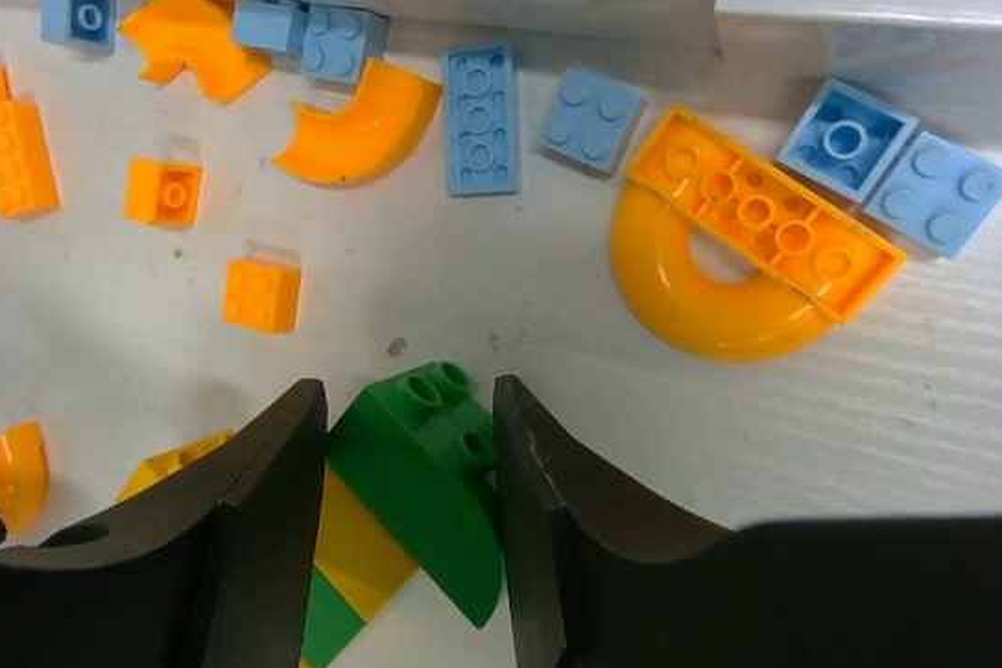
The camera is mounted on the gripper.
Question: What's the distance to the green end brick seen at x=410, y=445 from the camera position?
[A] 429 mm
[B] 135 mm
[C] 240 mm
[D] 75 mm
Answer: [B] 135 mm

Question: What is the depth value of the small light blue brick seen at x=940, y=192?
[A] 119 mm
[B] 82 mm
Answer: [A] 119 mm

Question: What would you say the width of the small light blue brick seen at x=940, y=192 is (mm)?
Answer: 16 mm.

